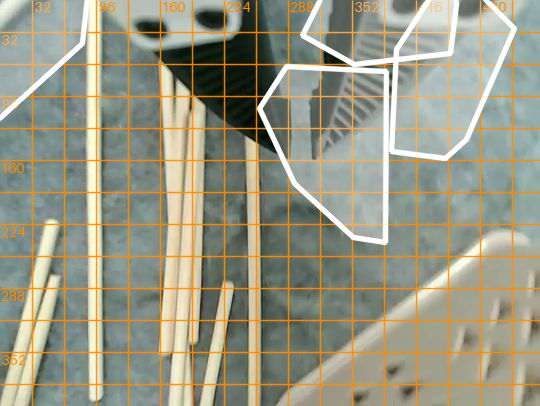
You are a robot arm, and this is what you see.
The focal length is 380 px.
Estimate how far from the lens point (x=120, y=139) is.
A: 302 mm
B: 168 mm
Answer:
B: 168 mm
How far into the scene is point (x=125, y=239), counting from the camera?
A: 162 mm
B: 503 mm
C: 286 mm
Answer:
A: 162 mm
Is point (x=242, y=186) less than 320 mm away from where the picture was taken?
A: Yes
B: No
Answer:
A: Yes
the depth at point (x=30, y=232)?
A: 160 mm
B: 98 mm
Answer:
A: 160 mm
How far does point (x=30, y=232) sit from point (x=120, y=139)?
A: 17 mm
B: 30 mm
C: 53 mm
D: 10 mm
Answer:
C: 53 mm
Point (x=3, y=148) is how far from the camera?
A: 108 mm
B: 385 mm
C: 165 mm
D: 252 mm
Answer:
C: 165 mm
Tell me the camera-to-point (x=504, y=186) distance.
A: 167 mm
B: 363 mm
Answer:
A: 167 mm
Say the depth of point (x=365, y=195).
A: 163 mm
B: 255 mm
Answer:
A: 163 mm
